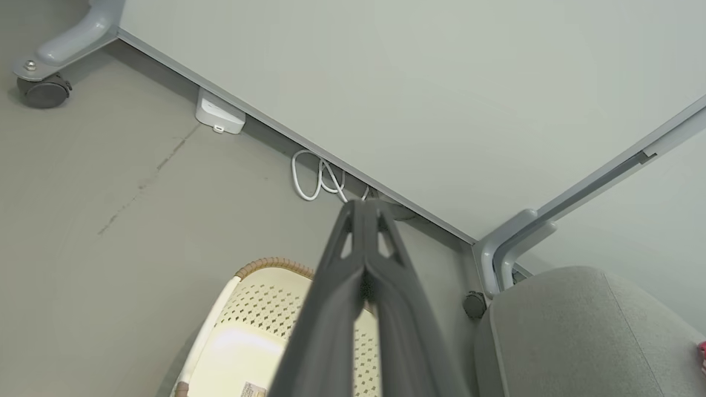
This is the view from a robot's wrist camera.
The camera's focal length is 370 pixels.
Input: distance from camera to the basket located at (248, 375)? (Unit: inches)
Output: 19.6 in
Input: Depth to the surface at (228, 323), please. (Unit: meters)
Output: 0.512 m
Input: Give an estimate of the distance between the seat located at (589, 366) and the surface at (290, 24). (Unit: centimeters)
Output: 71.1 cm
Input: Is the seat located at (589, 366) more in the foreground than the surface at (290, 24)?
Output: yes
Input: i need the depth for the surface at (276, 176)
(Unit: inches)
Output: 30.3 in
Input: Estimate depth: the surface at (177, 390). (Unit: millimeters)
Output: 320 mm
